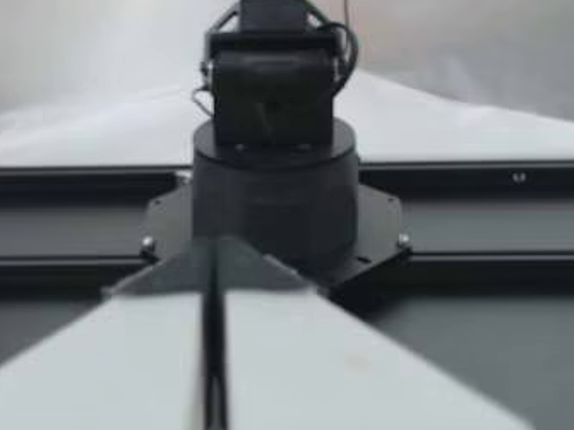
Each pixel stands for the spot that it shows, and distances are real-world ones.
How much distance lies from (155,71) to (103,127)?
3.80 inches

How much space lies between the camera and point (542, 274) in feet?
2.589

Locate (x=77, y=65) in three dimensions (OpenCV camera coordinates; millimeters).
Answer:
(-218, -156, 1138)

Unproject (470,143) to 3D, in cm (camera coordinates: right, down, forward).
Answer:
(17.8, -7.0, 109.1)

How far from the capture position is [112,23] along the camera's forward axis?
3.727 feet

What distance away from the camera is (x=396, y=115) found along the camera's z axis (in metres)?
1.155

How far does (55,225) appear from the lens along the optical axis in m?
0.887

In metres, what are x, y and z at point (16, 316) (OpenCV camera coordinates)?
(-0.188, 0.070, 0.746)

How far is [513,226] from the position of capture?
0.867 meters

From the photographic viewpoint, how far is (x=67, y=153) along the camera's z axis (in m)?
1.056

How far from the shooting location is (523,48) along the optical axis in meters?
1.175

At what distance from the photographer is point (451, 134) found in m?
1.111

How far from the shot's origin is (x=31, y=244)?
0.853 m
